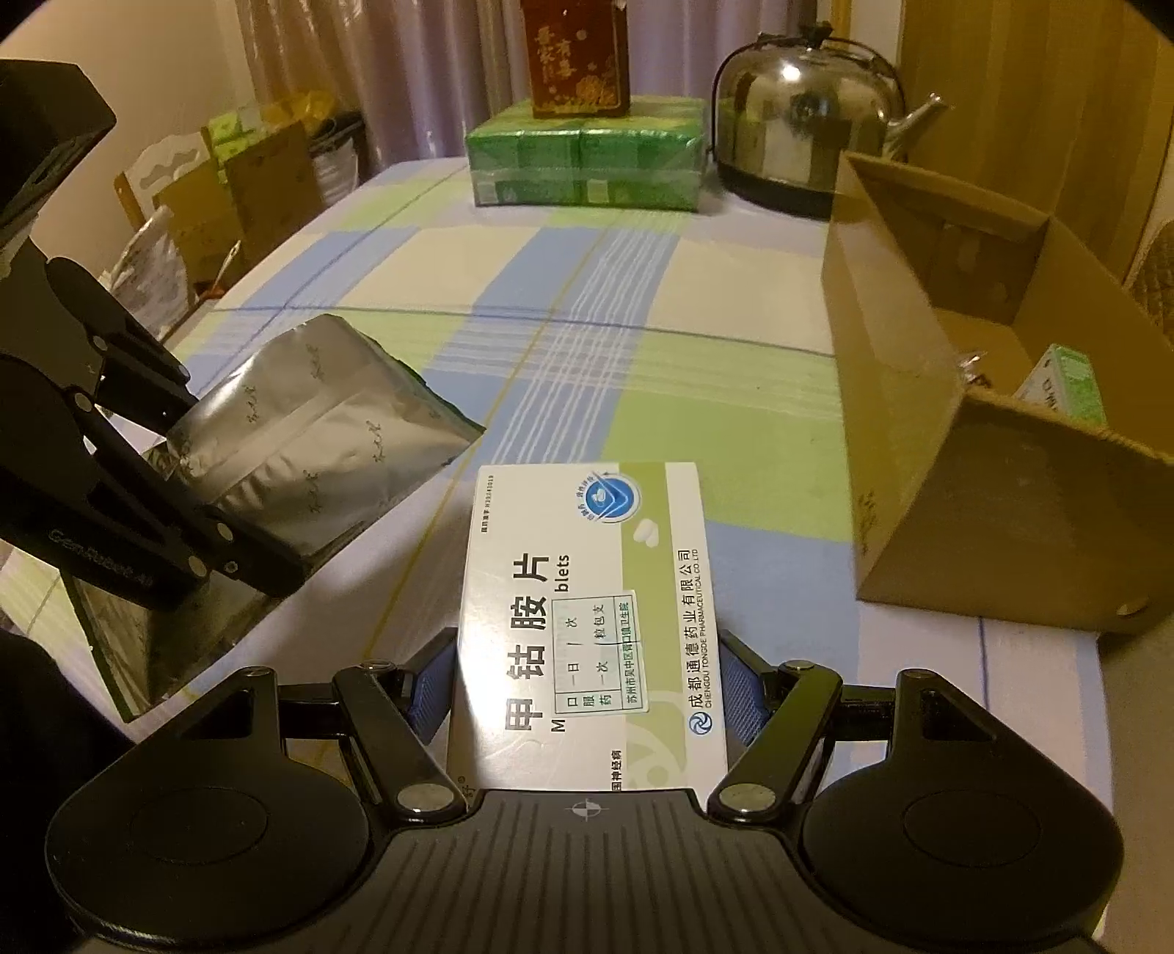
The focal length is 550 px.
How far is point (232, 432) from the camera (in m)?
0.163
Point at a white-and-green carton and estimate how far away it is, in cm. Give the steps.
Location: (588, 677)
Endpoints: (460, 621), (716, 635)
Size in pixels = √((716 − 460)² + (635 − 621)²) = 256 px
True size ≈ 6.1 cm
Depth = focal length × true size / size in pixels = 550 × 6.1 / 256 = 13.1 cm
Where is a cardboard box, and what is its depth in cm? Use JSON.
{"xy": [988, 505], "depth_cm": 17.1}
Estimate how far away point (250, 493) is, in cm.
16.4
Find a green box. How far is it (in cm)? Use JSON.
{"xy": [646, 157], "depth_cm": 48.6}
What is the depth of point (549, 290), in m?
0.432
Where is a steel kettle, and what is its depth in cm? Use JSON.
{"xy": [792, 100], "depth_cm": 44.9}
